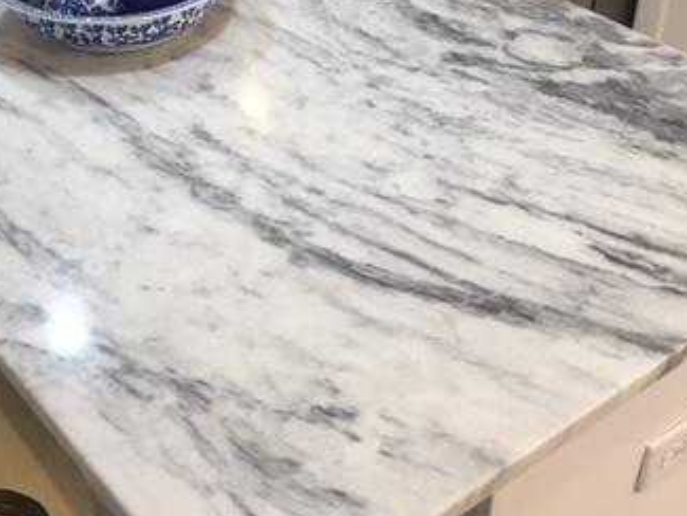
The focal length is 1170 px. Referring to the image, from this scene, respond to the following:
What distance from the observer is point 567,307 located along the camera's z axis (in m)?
0.99

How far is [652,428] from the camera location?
110cm

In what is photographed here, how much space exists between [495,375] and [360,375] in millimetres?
104

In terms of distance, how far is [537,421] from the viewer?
887 millimetres

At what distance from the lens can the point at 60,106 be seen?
1.23 m

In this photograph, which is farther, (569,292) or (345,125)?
(345,125)

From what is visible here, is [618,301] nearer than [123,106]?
Yes

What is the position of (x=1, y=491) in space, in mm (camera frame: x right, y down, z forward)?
(-296, 202, 1006)

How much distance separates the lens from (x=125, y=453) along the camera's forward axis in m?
0.86

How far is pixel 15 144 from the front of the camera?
117cm

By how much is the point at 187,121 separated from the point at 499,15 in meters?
0.44

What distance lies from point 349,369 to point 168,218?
0.26 m

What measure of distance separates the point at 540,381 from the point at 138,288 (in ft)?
1.12

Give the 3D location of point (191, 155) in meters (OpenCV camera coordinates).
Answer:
(-0.15, -0.10, 1.16)

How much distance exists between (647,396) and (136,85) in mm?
618

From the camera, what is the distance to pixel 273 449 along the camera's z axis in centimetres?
86

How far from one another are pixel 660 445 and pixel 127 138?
0.60 metres

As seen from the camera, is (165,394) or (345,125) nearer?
(165,394)

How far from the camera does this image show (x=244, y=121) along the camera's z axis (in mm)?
1220

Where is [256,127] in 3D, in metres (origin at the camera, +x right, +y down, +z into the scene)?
(-0.09, -0.14, 1.21)

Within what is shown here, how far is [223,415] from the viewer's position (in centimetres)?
89
